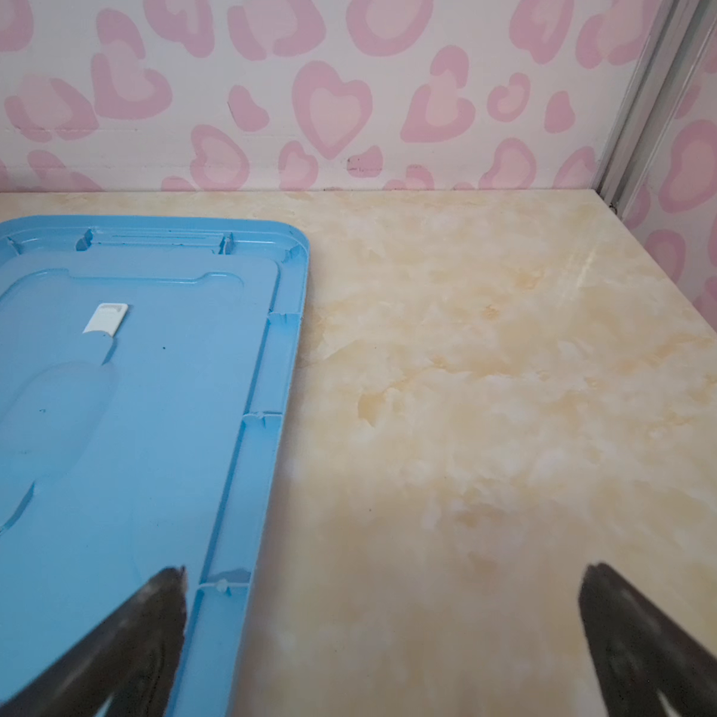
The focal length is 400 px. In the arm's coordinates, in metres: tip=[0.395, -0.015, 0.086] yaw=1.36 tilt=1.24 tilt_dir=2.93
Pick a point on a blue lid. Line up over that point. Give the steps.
Blue lid: at (93, 446)
Where the gripper would land: (376, 658)
Error right in the image ≈ -0.139 m
Error up in the image ≈ 0.080 m
Image right, in the arm's axes = (cos(yaw), sin(yaw)) = (cos(1.36), sin(1.36)) = (0.209, 0.978)
Image up, in the arm's axes = (-sin(yaw), cos(yaw)) = (-0.978, 0.209)
Move = error right × image right + error up × image up = -0.139 × (0.209, 0.978) + 0.080 × (-0.978, 0.209) = (-0.107, -0.119) m
Goal = tip + move = (0.395, -0.015) + (-0.107, -0.119) = (0.288, -0.134) m
Distance to move = √((-0.107)² + (-0.119)²) = 0.160 m
Lined up already (within 0.02 m)? 0.160 ≥ 0.02, so no
